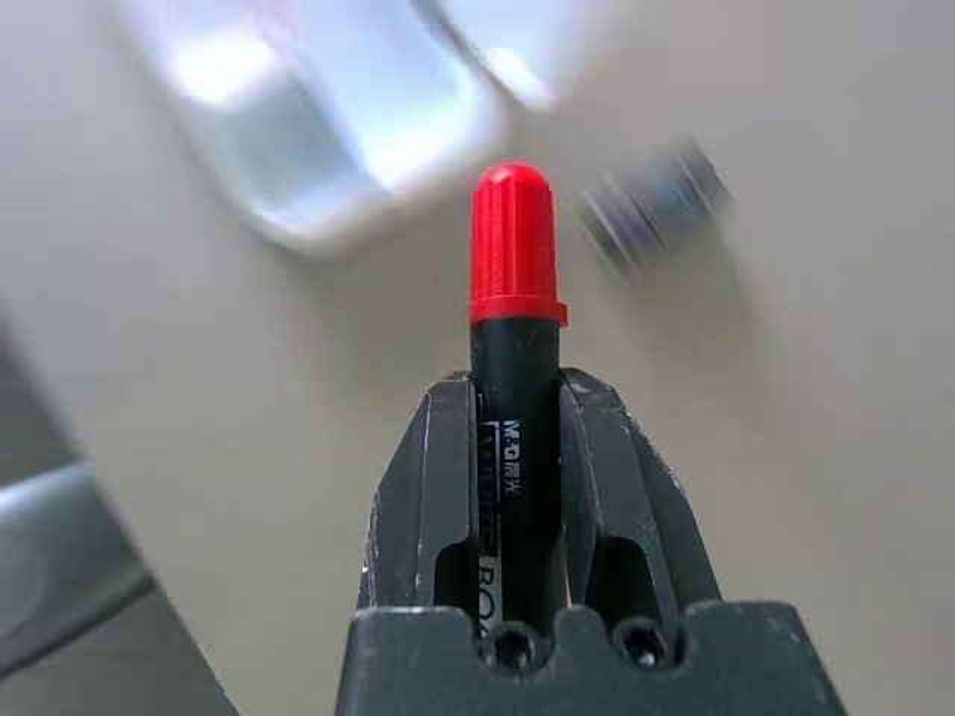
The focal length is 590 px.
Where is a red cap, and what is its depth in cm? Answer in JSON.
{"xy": [512, 209], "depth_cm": 12.3}
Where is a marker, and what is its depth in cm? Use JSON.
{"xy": [518, 316], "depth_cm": 11.7}
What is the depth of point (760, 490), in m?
0.196
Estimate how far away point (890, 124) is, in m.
0.218
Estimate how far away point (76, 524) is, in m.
0.328
